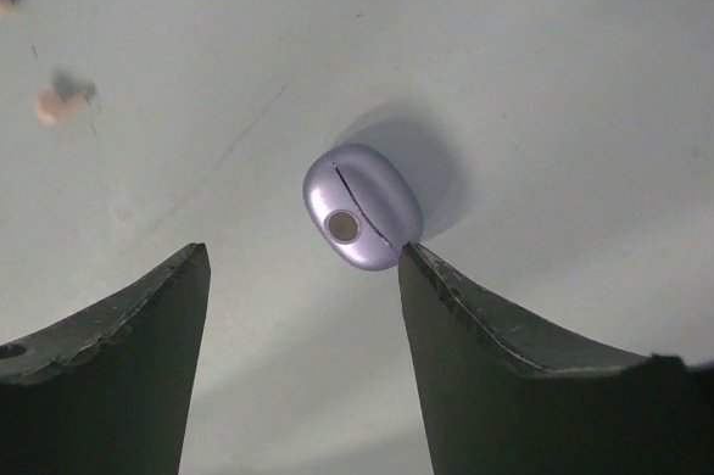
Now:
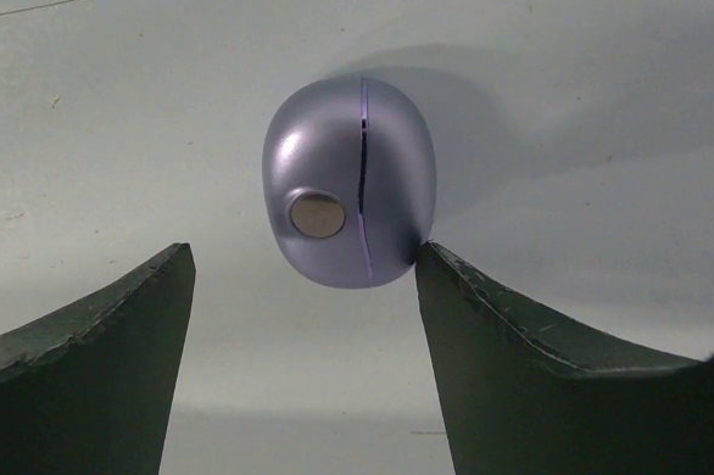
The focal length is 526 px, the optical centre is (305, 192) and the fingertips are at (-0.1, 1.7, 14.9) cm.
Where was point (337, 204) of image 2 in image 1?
[349, 214]
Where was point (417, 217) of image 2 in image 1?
[402, 219]
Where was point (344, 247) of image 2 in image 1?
[368, 241]
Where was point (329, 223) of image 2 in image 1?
[352, 228]
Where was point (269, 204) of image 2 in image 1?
[321, 231]
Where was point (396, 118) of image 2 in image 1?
[358, 155]
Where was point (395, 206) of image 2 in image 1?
[385, 212]
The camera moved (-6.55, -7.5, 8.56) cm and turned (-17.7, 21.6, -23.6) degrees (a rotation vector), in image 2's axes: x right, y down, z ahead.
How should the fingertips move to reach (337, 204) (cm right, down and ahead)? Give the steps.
Same point in image 1: (349, 214)
Lens distortion: small
Corrected for the turn = (349, 214) rotated by (17.7, -21.6, 23.6) degrees = (170, 22)
Parallax in y = 22 - 204 = -182 px
Pixels from centre = 22 - 192 = -170 px
Depth = (focal length * move down - pixels from centre * move ahead) / parallax = (526 * (-7.5) - (-170) * 8.56) / (-182) = (-3945 - (-1455.2)) / (-182) = -2489.8 / (-182) = 13.7 cm
Right of the camera = (x - centre x) * depth / focal length = (337 - 305) * 13.7 / 526 = 0.8 cm
Down from the camera = (y - centre y) * depth / focal length = (204 - 192) * 13.7 / 526 = 0.3 cm
From the fingertips = (right, down, depth) - fingertips = (0.8, 0.3, 13.7) - (-0.1, 1.7, 14.9) = (0.9, -1.4, -1.2) cm
If I closed now, would that point be between the fingertips? no
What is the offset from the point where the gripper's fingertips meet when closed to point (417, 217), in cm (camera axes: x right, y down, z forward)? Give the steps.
Same point in image 1: (402, 219)
Lens distortion: small
Corrected for the turn = (402, 219) rotated by (17.7, -21.6, 23.6) degrees = (220, 52)
Parallax in x = 220 - 417 = -197 px
Pixels from centre = 220 - 305 = -85 px
Depth = (focal length * move right - pixels from centre * move ahead) / parallax = (526 * (-6.55) - (-85) * 8.56) / (-197) = (-3445.3 - (-727.6)) / (-197) = -2717.7 / (-197) = 13.8 cm
Right of the camera = (x - centre x) * depth / focal length = (417 - 305) * 13.8 / 526 = 2.9 cm
Down from the camera = (y - centre y) * depth / focal length = (217 - 192) * 13.8 / 526 = 0.7 cm
From the fingertips = (right, down, depth) - fingertips = (2.9, 0.7, 13.8) - (-0.1, 1.7, 14.9) = (3.0, -1.0, -1.1) cm
If I closed now, would that point be between the fingertips? maybe
